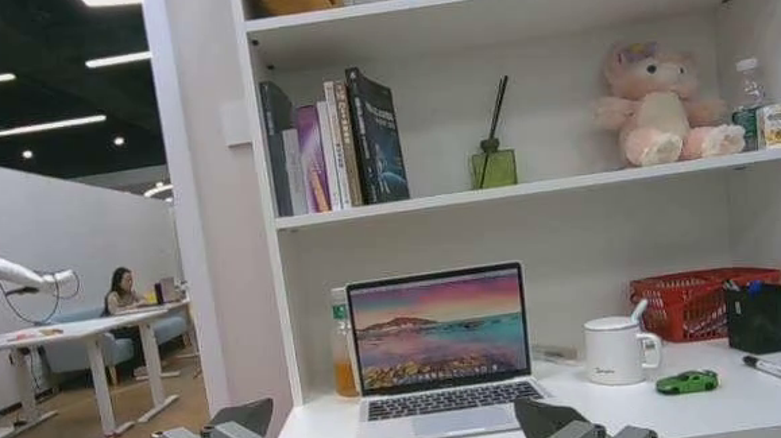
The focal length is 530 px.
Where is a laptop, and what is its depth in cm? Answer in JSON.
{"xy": [441, 347], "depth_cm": 91.5}
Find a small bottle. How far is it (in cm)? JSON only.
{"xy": [345, 387], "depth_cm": 99.1}
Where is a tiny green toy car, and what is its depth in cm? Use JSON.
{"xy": [693, 380], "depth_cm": 76.1}
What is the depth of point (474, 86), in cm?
115.0
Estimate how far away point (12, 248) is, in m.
4.456
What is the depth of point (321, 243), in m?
1.189
